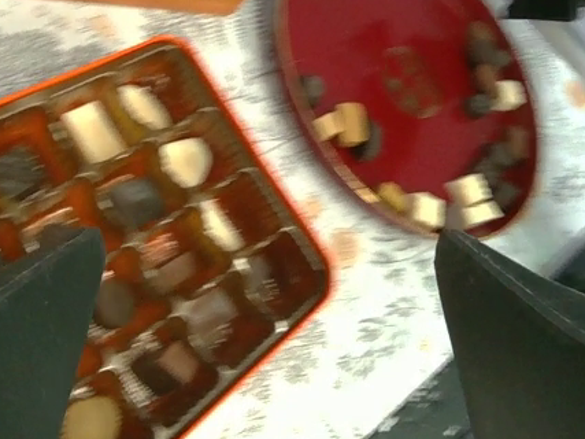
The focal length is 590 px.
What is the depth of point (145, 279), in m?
0.325
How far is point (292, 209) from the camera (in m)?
0.346
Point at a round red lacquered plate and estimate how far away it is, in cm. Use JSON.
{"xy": [378, 10], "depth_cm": 54.0}
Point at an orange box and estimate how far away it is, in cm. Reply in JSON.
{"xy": [225, 295], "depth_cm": 33.7}
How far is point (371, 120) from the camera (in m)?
0.455
